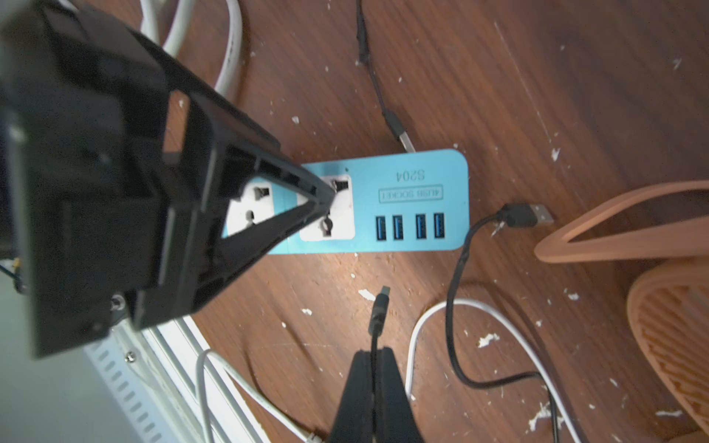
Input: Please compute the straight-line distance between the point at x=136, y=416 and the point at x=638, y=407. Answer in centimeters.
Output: 40.2
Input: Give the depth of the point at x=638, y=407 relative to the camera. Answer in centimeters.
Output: 14.8
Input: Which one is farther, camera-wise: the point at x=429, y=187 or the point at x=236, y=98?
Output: point at x=236, y=98
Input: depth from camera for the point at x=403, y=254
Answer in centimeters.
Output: 16.7
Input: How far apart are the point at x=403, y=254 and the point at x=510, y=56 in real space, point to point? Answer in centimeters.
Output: 12.6
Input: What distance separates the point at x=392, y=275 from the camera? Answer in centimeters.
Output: 17.0
